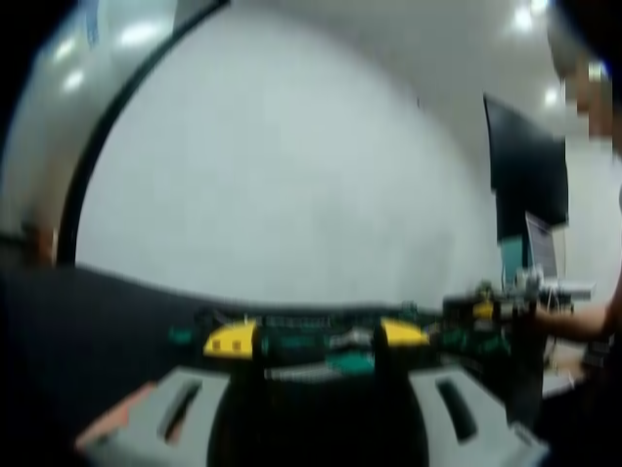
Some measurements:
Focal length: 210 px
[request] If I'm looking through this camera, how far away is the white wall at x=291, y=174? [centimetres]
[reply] about 69.9 centimeters
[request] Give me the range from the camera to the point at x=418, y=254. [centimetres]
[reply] about 101.0 centimeters
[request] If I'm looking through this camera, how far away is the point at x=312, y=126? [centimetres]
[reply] about 75.8 centimeters
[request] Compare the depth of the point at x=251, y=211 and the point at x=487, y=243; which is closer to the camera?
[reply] the point at x=251, y=211
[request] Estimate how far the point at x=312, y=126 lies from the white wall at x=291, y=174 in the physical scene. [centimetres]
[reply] about 24.3 centimeters
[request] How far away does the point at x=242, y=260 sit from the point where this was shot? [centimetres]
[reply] about 59.7 centimeters
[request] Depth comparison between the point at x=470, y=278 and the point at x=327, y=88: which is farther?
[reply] the point at x=470, y=278
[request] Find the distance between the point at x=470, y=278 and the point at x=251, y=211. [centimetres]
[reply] about 189.3 centimeters
